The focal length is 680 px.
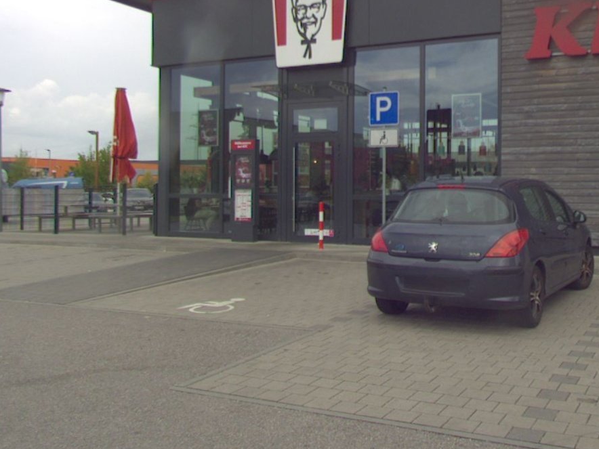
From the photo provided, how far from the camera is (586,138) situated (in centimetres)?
1144

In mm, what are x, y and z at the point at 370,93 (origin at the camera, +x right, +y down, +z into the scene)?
(1334, -2362, 12346)

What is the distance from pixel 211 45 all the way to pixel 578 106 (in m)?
8.63

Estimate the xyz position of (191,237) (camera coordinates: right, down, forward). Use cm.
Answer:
(-250, 28, 1658)

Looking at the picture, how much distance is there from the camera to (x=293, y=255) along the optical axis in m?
12.9

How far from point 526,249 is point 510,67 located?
22.9 ft

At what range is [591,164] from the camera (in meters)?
11.5

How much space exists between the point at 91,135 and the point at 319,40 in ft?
138

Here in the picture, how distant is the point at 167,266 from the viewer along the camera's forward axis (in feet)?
38.9

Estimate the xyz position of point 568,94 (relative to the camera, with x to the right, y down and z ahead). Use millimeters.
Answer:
(4857, -2271, 11575)

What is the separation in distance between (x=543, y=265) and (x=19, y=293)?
279 inches

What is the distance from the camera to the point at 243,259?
1254 centimetres

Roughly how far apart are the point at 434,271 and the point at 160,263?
273 inches

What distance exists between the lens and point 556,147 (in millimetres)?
11767

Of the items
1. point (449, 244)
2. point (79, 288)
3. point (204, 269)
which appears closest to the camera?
point (449, 244)

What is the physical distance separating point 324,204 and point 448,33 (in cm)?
406

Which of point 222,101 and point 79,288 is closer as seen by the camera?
point 79,288

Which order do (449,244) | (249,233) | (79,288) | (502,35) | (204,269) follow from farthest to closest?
(249,233) → (502,35) → (204,269) → (79,288) → (449,244)

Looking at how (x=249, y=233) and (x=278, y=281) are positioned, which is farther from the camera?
(x=249, y=233)

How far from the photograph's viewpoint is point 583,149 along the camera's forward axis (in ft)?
37.7

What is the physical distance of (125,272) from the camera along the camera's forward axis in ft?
36.7

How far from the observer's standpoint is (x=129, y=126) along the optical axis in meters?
21.2

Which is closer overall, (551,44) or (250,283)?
(250,283)
